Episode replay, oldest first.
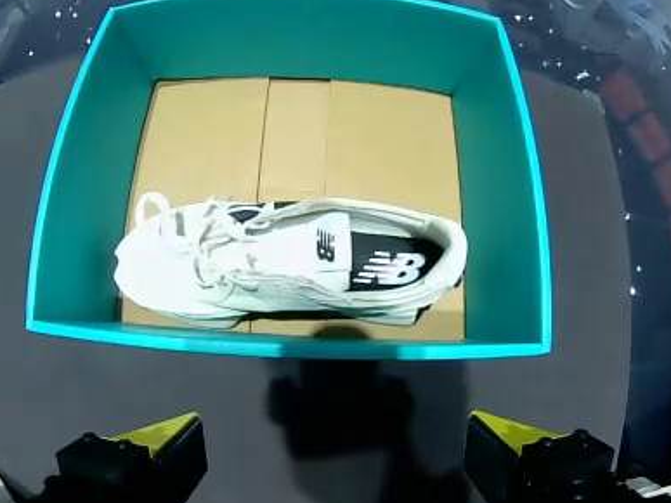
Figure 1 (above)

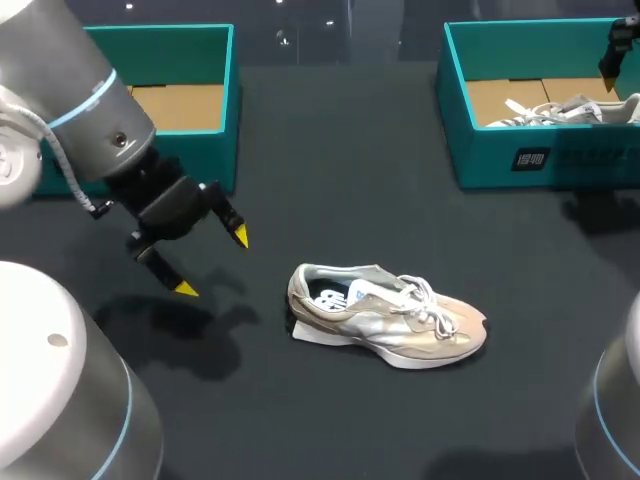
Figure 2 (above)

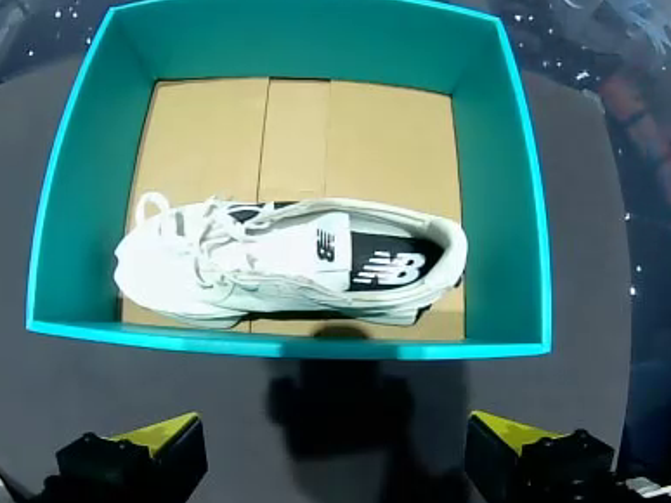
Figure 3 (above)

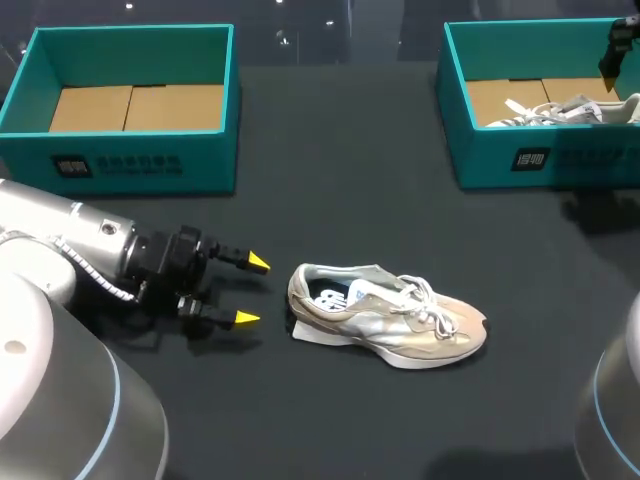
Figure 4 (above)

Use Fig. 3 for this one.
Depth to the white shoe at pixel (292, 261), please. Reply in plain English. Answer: Roughly 24.6 centimeters from the viewpoint.
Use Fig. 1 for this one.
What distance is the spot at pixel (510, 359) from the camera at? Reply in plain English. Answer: Close to 35.1 centimeters.
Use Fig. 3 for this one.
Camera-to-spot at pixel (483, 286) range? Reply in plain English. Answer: Roughly 32.1 centimeters from the viewpoint.
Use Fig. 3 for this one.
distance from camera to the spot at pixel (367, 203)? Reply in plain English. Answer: Roughly 26.8 centimeters from the viewpoint.
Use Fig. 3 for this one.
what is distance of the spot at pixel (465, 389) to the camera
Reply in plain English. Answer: I'd estimate 34.1 centimeters.
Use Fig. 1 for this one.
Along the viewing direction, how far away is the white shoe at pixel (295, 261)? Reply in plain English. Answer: Close to 24.6 centimeters.
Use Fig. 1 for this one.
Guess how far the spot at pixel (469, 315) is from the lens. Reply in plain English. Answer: I'd estimate 34.5 centimeters.
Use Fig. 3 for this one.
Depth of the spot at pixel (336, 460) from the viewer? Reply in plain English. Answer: About 31.6 centimeters.
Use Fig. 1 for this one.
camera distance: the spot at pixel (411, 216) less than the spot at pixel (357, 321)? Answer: Yes
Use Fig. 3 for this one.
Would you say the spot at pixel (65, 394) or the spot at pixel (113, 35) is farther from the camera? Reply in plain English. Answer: Farther: the spot at pixel (65, 394)
